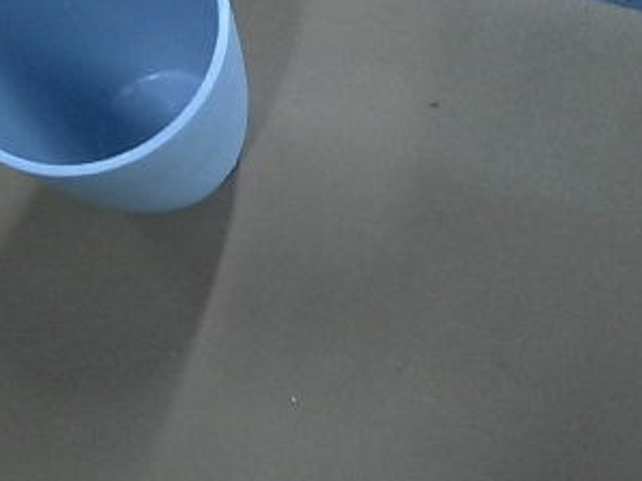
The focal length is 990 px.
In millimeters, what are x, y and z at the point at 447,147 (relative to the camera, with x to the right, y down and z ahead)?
(44, -32, 342)

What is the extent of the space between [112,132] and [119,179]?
10.2 centimetres

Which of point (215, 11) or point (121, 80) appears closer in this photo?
point (215, 11)

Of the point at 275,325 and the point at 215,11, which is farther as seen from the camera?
the point at 275,325

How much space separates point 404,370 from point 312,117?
0.093 m

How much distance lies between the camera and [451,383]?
328 mm

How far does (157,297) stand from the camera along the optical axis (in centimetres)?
34.0

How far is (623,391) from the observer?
0.324 meters

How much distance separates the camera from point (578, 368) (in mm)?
326

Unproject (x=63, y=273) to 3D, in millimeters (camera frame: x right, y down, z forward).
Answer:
(-89, 11, 343)

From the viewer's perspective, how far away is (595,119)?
1.115 feet

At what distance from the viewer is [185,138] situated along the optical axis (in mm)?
253

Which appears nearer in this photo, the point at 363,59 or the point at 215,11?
the point at 215,11

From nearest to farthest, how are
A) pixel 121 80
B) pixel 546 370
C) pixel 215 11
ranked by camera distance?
pixel 215 11 < pixel 546 370 < pixel 121 80

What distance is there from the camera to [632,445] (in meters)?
0.321

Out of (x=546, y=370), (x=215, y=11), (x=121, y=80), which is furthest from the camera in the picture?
(x=121, y=80)

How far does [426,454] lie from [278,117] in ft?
0.406

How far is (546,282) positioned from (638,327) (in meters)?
0.032

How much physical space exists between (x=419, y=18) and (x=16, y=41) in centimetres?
14.1

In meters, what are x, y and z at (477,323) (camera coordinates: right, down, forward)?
(0.051, 0.027, 0.331)

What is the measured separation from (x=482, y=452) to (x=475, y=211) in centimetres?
7.8

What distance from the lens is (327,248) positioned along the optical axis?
0.339 m

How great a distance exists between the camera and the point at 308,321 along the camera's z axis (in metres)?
0.335
